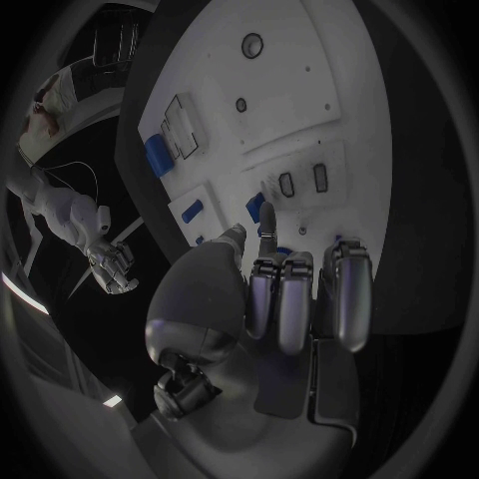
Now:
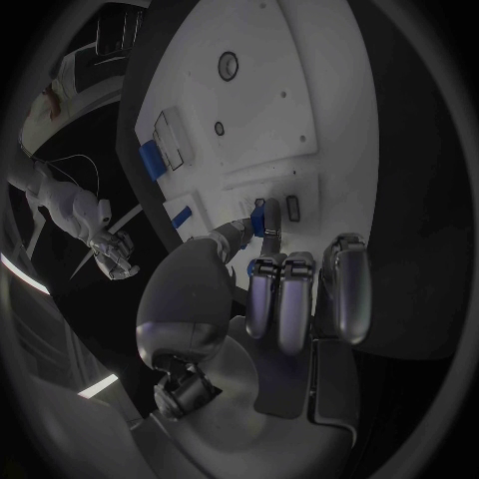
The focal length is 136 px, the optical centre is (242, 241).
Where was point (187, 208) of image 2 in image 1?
[197, 201]
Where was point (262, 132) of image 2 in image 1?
[288, 103]
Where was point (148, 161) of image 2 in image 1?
[155, 154]
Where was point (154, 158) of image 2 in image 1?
[161, 151]
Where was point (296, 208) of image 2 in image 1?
[324, 176]
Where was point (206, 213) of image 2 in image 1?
[219, 204]
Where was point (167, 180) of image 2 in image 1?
[173, 176]
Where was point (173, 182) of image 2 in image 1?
[180, 177]
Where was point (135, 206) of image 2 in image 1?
[135, 219]
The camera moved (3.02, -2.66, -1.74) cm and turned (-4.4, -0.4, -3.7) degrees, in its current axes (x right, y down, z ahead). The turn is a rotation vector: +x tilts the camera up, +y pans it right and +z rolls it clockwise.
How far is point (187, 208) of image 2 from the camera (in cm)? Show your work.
Match in image 1: (197, 201)
Lens distortion: too large to triangulate
Depth: about 22.6 cm
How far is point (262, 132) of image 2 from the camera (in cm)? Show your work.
Match in image 1: (288, 103)
Lens distortion: too large to triangulate
Depth: about 10.2 cm
